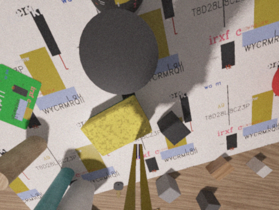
1. does the gripper's pointing line pass within 0.03m of the block at pixel [172, 128]
No
2. is the key at pixel [118, 188] left of the jaws
Yes
3. In which lateral direction, left or right, does the cube at pixel [167, 188] sit relative to the gripper? Use a full sentence.
From the hand's current position, the cube at pixel [167, 188] is to the right.
4. Compute the distance along the gripper's forward axis from the finger tips to the cube at pixel [167, 188]. Use a full sentence.
The gripper's remaining advance to be level with the cube at pixel [167, 188] is 0.013m.
5. Is moving up or moving down in the wrist cam view what aims the gripper at the cube at pixel [167, 188]? Use a full sentence.
In this camera frame, the fingers aim at the cube at pixel [167, 188] once they move down.
6. Could you estimate how far the block at pixel [172, 128] is from the camera? Tell me briefly.
The block at pixel [172, 128] is at a depth of 0.166m.
7. Quick one: depth of the key at pixel [118, 188]? Use a full sentence.
The key at pixel [118, 188] lies at roughly 0.236m from the camera.
